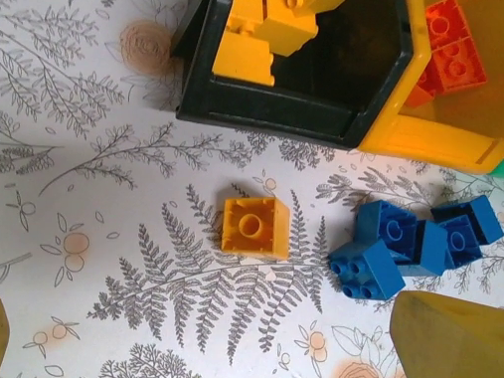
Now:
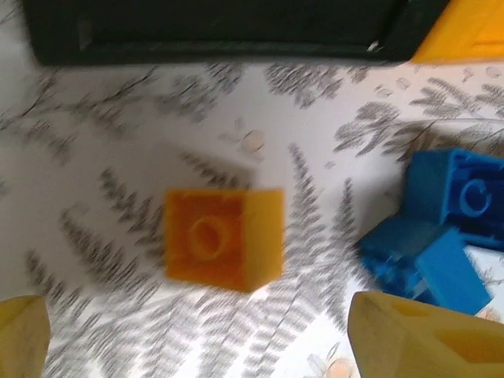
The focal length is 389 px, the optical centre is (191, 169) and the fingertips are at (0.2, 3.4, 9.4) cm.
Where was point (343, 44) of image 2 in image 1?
[325, 133]
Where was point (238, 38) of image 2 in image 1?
[275, 121]
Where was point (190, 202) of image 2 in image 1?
[242, 204]
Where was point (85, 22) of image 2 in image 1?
[209, 100]
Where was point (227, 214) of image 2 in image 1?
[264, 211]
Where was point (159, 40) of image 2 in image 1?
[239, 115]
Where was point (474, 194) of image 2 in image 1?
[393, 229]
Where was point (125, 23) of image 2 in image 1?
[228, 104]
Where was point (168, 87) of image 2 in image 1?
[227, 145]
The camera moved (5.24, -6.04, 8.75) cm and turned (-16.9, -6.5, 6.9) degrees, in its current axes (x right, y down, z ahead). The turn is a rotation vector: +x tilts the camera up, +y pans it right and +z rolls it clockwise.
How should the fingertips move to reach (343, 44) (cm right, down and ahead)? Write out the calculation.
In image 1: (325, 133)
Lens distortion: small
With the camera's turn undone = (325, 133) rotated by (16.9, 6.5, -6.9) degrees = (377, -16)
Disparity in y = -16 - 44 = -60 px
Pixels from centre = -16 - 169 = -185 px
Depth = (focal length · move down - pixels from centre · move ahead) / disparity = (389 · (-6.04) - (-185) · 8.75) / (-60) = (-2349.56 - (-1618.75)) / (-60) = -730.81 / (-60) = 12.2 cm
Right of the camera = (x - centre x) · depth / focal length = (343 - 191) · 12.2 / 389 = 4.8 cm
Down from the camera = (y - centre y) · depth / focal length = (44 - 169) · 12.2 / 389 = -3.9 cm
From the fingertips = (right, down, depth) - fingertips = (4.8, -3.9, 12.2) - (0.2, 3.4, 9.4) = (4.6, -7.3, 2.8) cm
Is that point where the fingertips would close? no
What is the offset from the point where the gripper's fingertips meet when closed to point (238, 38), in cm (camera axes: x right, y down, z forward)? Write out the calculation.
In image 1: (275, 121)
Lens distortion: small
With the camera's turn undone = (275, 121) rotated by (16.9, 6.5, -6.9) degrees = (318, -22)
Disparity in x = 318 - 238 = 80 px
Pixels from centre = 318 - 191 = 127 px
Depth = (focal length · move right - pixels from centre · move ahead) / disparity = (389 · 5.24 - 127 · 8.75) / 80 = (2038.36 - 1111.25) / 80 = 927.11 / 80 = 11.6 cm
Right of the camera = (x - centre x) · depth / focal length = (238 - 191) · 11.6 / 389 = 1.4 cm
Down from the camera = (y - centre y) · depth / focal length = (38 - 169) · 11.6 / 389 = -3.9 cm
From the fingertips = (right, down, depth) - fingertips = (1.4, -3.9, 11.6) - (0.2, 3.4, 9.4) = (1.2, -7.3, 2.2) cm
Is that point where the fingertips would close? no
